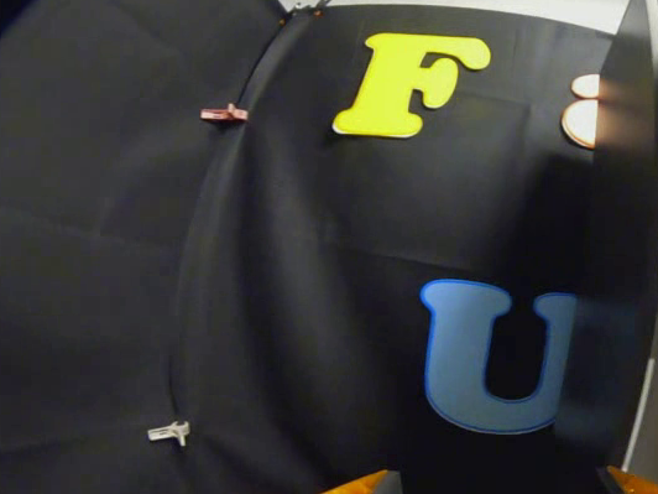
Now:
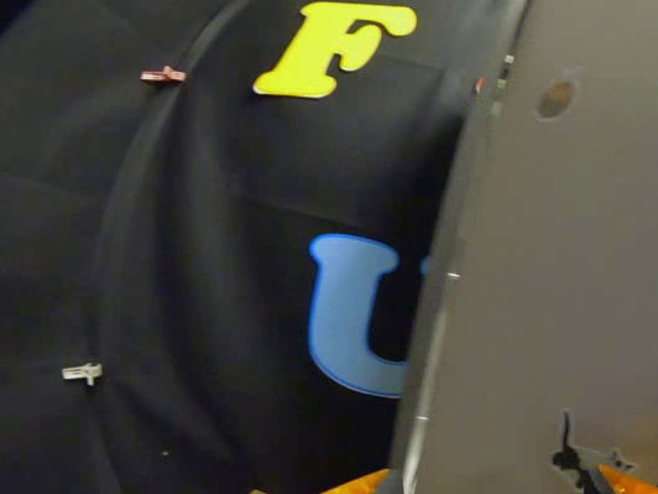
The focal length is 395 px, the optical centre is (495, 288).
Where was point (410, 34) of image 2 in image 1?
[486, 67]
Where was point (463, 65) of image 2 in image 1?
[544, 99]
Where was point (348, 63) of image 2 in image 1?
[431, 100]
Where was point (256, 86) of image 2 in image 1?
[335, 125]
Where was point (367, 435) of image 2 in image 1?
[488, 472]
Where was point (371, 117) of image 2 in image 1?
[464, 156]
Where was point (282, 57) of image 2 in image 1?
[358, 94]
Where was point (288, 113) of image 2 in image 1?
[375, 153]
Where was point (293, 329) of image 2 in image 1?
[409, 377]
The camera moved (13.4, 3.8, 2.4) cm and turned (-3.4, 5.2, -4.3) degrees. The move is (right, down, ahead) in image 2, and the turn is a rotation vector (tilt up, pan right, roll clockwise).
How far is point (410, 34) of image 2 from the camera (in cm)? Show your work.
In image 1: (486, 67)
Lens distortion: too large to triangulate
Depth ≈ 64.2 cm
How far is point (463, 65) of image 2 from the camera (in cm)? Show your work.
In image 1: (544, 99)
Lens distortion: too large to triangulate
Depth ≈ 66.4 cm
